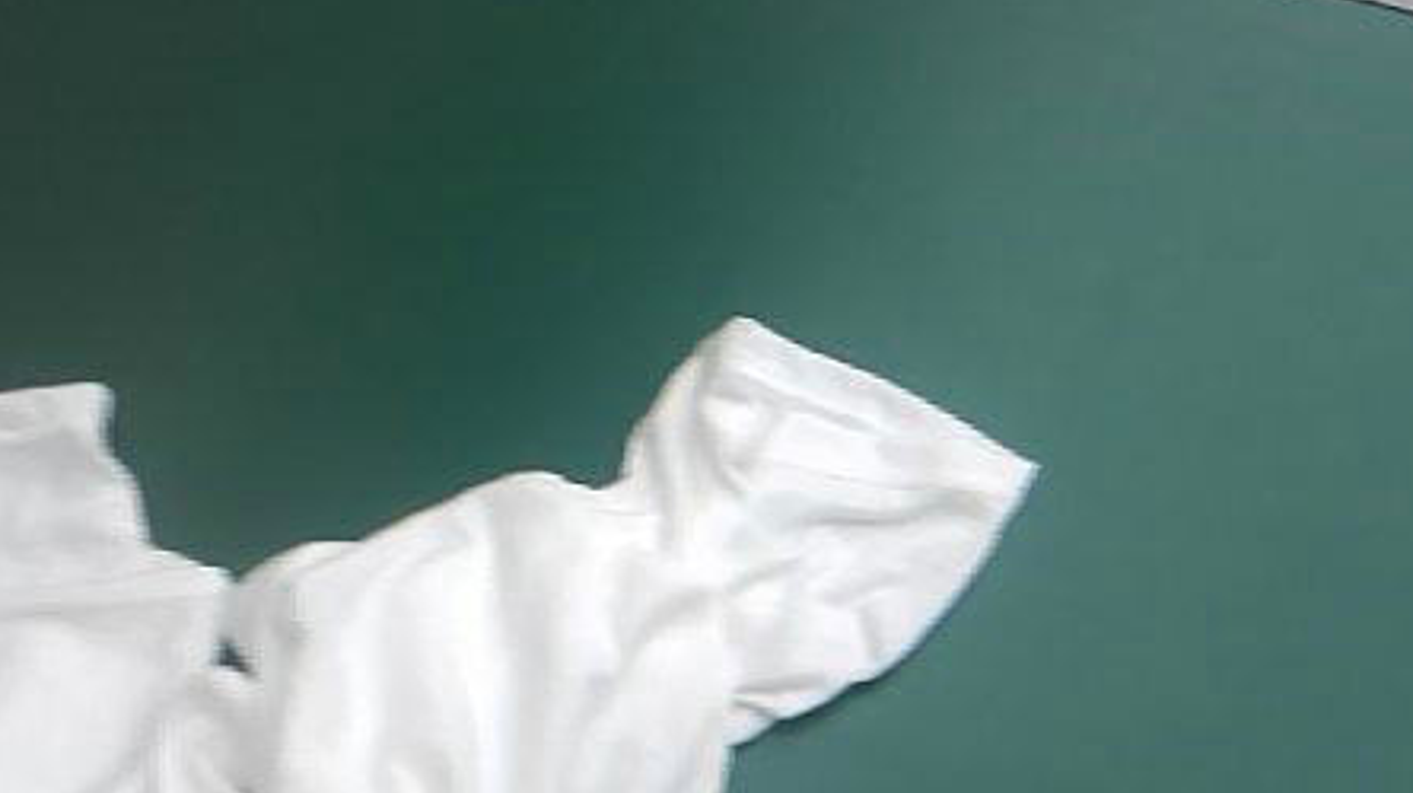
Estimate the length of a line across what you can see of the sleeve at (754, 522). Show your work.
Real size: about 11.7 cm
Edges: (630, 446), (928, 630)
Size in pixels = sqrt((928 - 630)^2 + (630 - 446)^2) = 350 px
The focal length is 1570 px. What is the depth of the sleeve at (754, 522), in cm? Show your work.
Depth = focal length * real size / size in pixels = 1570 * 11.7 / 350 = 52.5 cm
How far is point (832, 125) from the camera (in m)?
0.591
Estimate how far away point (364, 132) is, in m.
0.580
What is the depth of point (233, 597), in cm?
49.1
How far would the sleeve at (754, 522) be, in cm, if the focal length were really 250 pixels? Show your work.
Depth = focal length * real size / size in pixels = 250 * 11.7 / 350 = 8.4 cm
